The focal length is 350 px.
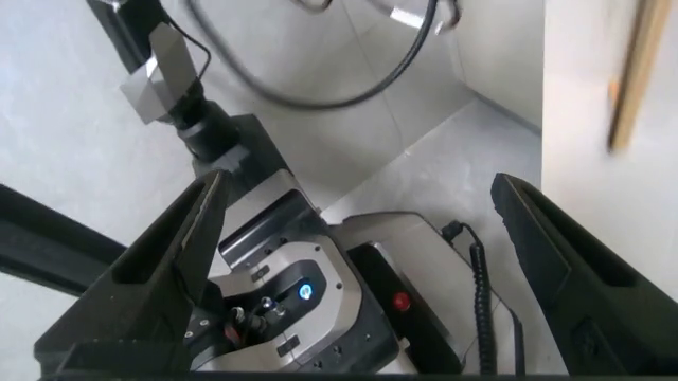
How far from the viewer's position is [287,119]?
84.8 cm

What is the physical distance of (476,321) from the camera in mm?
493

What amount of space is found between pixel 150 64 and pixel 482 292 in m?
0.528

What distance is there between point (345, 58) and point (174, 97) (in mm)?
469

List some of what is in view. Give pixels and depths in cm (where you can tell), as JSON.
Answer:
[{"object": "floor", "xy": [85, 64], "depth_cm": 54.5}, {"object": "brass handle", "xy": [632, 64]}]

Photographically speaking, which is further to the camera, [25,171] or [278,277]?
[25,171]

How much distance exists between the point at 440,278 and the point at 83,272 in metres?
0.472

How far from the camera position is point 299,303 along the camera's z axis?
1.311 feet

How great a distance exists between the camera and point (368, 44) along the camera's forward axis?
2.644 feet

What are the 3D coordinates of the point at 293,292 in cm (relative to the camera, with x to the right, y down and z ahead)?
(-5.1, 12.1, 40.6)

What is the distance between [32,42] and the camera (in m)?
0.503

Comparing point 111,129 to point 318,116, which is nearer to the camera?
point 111,129

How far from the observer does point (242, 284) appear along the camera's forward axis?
404mm

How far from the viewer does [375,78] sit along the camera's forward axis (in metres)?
0.878

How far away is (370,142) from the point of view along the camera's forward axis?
3.269ft

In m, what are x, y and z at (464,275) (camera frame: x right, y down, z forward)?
(0.198, 0.134, 0.538)

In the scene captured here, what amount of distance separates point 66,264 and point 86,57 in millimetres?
467

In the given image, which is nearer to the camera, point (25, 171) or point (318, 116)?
point (25, 171)
